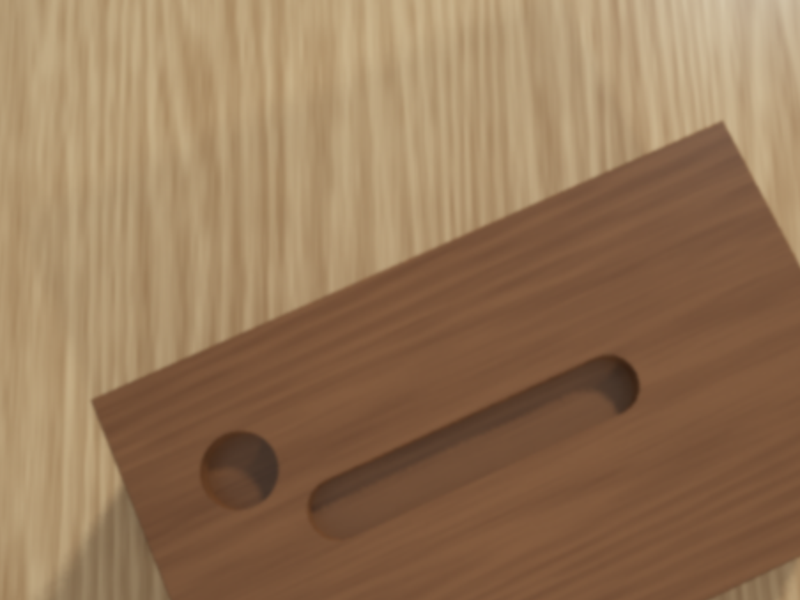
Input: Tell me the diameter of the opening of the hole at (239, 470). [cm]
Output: 2 cm.
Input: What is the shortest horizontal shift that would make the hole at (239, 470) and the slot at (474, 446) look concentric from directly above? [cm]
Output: 6 cm.
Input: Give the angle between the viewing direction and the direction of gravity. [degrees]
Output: 14 degrees.
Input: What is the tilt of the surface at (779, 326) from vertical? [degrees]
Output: 90 degrees.
